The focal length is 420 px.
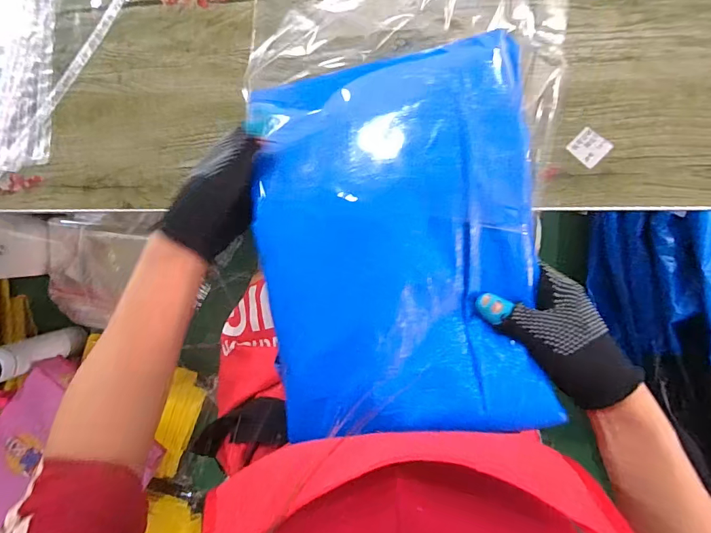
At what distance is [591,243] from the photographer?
2.637 feet

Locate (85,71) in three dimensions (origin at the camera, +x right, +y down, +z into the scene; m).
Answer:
(-0.297, -0.214, 0.436)

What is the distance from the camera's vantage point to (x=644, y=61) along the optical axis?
399 mm

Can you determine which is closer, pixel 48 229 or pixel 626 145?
pixel 626 145

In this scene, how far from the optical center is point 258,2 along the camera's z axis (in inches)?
16.28

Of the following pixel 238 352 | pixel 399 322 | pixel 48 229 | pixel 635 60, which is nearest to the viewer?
pixel 399 322

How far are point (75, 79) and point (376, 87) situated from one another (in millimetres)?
341

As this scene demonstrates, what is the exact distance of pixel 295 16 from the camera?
40.6 centimetres

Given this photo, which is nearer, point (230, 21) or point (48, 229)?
point (230, 21)

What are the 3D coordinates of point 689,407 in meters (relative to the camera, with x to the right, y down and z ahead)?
(0.501, 0.212, 0.695)

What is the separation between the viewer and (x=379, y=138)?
0.336 m

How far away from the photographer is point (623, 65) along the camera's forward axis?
0.400m

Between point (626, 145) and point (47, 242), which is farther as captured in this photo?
point (47, 242)

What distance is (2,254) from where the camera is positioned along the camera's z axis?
787 mm

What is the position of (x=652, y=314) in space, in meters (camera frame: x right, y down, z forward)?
(0.472, 0.076, 0.727)

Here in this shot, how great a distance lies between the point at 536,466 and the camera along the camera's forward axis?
302 millimetres

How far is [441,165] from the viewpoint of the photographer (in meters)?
0.330

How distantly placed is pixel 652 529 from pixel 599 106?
34.3 centimetres

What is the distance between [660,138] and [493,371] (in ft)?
0.863

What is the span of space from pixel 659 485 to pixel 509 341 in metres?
0.141

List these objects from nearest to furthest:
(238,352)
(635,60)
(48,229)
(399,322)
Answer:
(399,322) < (635,60) < (238,352) < (48,229)

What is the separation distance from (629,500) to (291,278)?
0.993 feet

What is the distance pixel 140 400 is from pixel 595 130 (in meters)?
0.464
